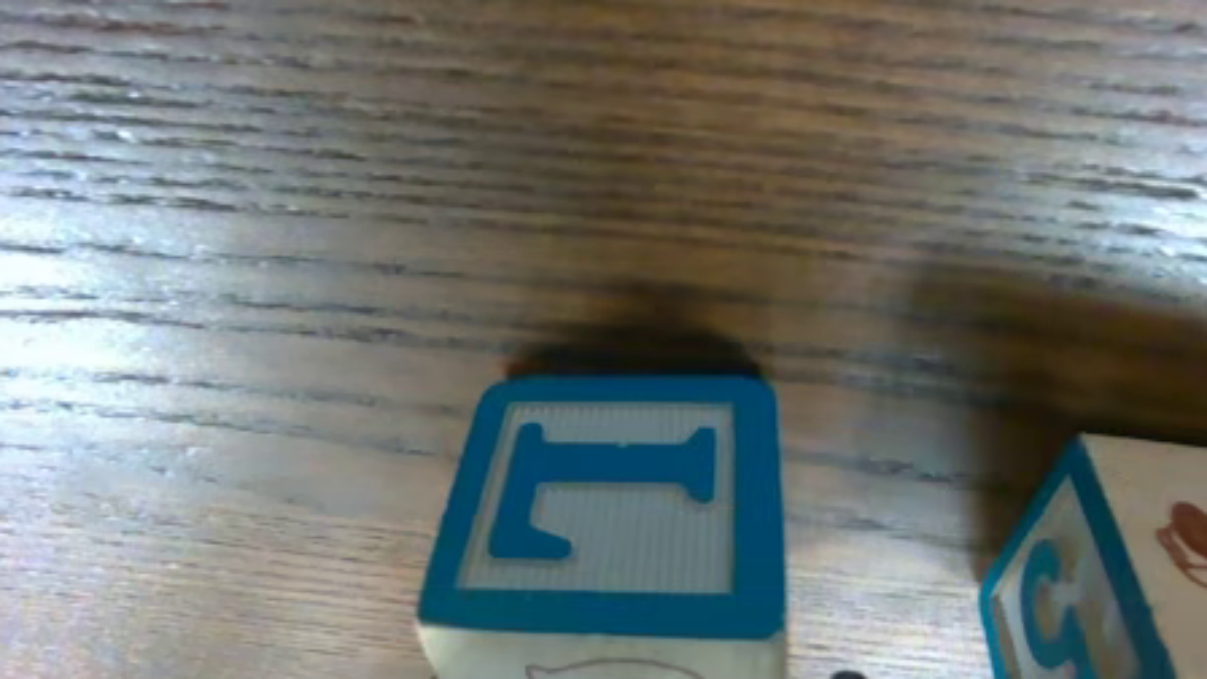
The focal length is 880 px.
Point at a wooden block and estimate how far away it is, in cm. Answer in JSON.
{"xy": [604, 596], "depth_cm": 7.2}
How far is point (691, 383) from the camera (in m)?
0.09
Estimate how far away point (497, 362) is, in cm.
9.1
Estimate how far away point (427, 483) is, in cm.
10.4
